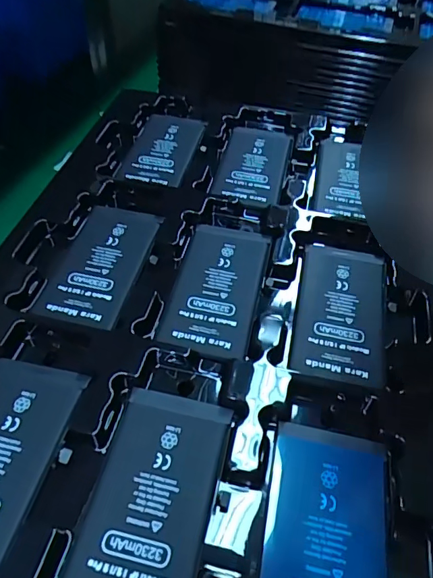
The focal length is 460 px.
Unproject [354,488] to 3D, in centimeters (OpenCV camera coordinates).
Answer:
(5.2, 7.5, 17.3)

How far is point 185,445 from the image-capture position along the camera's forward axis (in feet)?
0.593

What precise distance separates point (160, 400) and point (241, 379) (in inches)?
1.39

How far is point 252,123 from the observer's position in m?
0.344

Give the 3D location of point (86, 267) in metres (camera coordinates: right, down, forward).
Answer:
(-0.068, -0.011, 0.241)

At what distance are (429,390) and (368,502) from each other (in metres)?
0.058

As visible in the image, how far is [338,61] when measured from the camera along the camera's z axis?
15.21 inches

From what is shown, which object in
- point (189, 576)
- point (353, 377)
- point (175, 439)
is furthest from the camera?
point (353, 377)

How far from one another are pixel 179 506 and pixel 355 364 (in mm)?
97

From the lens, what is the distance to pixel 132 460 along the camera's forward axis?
176mm

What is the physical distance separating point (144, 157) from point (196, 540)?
0.230 meters

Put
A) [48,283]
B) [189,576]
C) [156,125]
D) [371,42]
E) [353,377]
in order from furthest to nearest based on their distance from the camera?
[371,42]
[156,125]
[48,283]
[353,377]
[189,576]

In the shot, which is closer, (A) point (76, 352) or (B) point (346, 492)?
(B) point (346, 492)

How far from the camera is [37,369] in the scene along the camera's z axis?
0.201 m

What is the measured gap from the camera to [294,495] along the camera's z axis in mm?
170

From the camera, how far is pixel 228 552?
0.160 meters

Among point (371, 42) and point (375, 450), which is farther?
point (371, 42)

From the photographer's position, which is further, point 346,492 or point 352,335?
point 352,335

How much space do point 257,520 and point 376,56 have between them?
0.362 meters

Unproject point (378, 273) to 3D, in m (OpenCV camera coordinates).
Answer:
(0.087, -0.008, 0.246)

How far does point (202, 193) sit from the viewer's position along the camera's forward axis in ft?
0.906

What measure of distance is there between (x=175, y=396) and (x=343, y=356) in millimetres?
79

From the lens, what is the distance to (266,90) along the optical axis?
42.4 cm
